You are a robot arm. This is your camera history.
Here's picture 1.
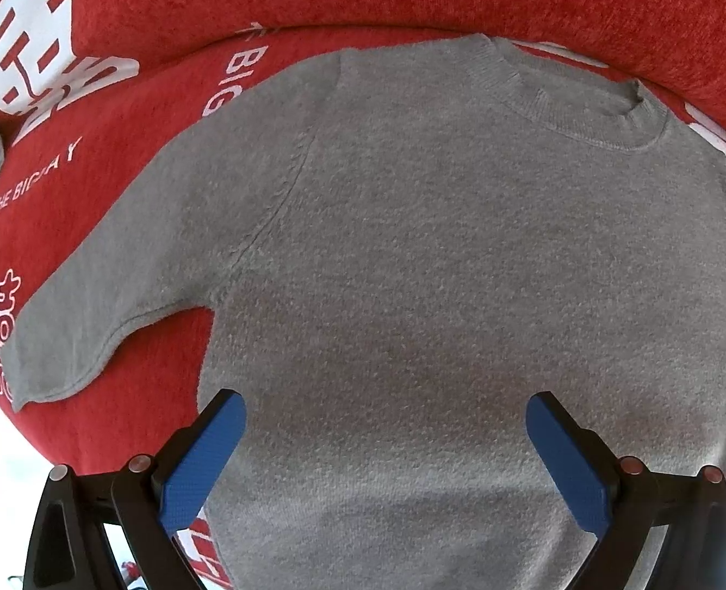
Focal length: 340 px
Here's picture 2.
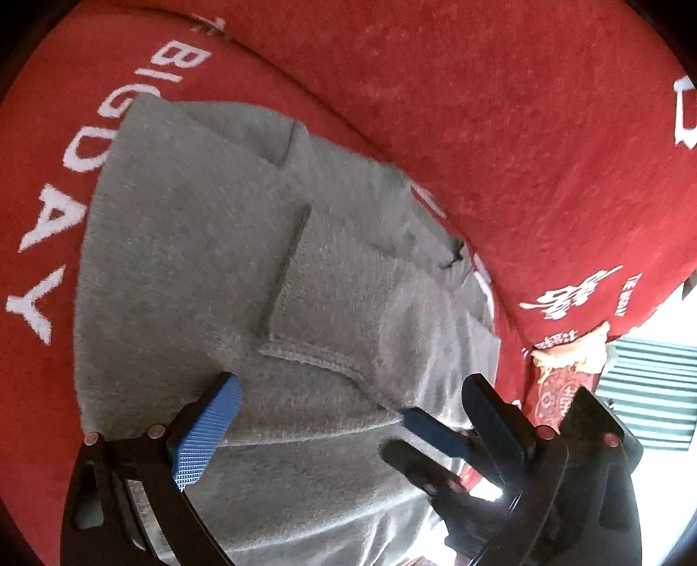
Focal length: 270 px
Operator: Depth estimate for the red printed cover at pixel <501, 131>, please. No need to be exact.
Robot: About 15 centimetres
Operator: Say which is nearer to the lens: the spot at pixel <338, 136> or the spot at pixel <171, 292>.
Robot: The spot at pixel <171, 292>
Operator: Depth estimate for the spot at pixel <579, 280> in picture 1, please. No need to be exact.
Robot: About 15 centimetres
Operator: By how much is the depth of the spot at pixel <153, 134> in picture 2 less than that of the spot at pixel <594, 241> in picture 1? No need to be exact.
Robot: 5 centimetres
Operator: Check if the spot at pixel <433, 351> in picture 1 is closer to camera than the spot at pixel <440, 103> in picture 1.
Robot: Yep
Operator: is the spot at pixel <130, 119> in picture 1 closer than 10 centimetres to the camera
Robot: Nope
